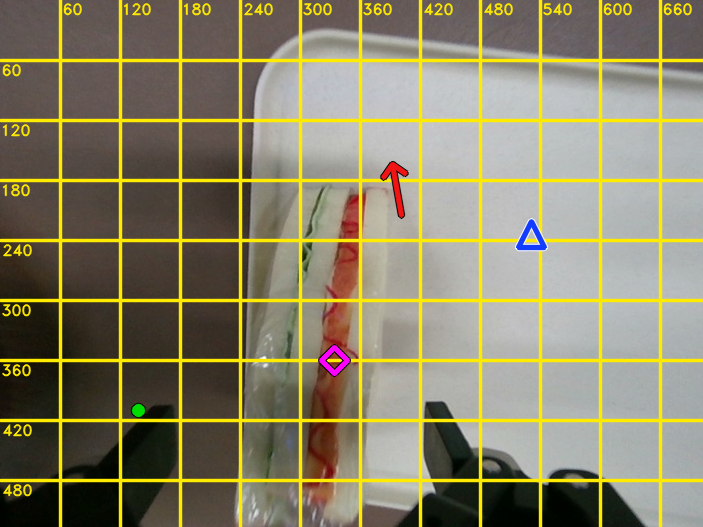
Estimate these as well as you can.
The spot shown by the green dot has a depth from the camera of 27.7cm.
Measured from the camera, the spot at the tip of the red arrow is 21.0cm away.
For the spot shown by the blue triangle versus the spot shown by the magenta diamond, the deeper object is the spot shown by the blue triangle.
